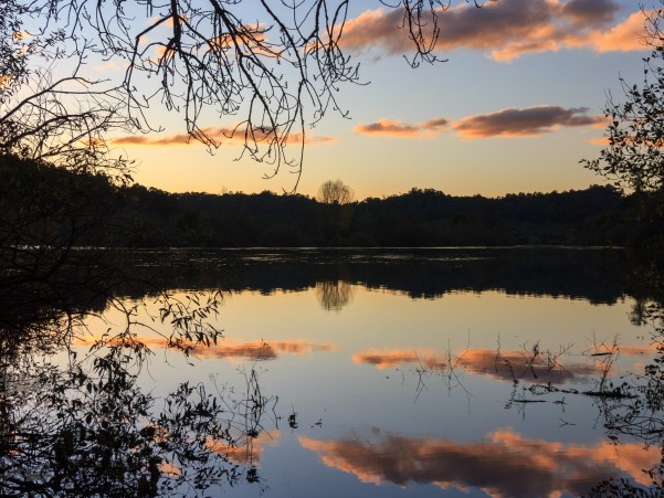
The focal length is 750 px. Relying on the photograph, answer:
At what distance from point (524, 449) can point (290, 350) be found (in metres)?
9.82

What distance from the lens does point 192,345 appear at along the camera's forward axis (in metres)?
19.9

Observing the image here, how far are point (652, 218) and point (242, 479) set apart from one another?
8.45 metres

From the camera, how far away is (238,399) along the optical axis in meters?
13.2

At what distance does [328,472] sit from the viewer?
9.41 metres

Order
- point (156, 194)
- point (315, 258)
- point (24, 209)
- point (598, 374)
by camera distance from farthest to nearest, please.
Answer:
point (315, 258) > point (156, 194) > point (598, 374) > point (24, 209)

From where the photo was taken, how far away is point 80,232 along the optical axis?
12464mm

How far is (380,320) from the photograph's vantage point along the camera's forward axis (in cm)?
2519

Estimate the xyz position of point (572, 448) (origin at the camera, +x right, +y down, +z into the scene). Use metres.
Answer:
(3.35, 2.78, 10.21)

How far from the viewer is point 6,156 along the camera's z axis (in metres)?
12.2

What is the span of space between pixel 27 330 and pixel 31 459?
6237mm

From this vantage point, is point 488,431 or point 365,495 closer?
point 365,495

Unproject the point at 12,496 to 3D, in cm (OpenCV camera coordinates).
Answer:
(-321, 250, 774)

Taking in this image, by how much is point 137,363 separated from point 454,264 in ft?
144

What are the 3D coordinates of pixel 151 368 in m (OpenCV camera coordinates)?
(-3.83, 2.55, 16.20)

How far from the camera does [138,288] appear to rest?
54.7 feet

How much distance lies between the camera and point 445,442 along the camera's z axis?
35.3 feet

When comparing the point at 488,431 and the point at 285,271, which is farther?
the point at 285,271

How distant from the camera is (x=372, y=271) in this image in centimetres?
5077

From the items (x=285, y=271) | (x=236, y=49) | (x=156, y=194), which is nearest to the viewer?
(x=236, y=49)

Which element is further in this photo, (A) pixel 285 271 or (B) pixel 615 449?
(A) pixel 285 271

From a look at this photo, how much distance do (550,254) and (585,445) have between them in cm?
6797

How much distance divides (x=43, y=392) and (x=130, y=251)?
286 centimetres
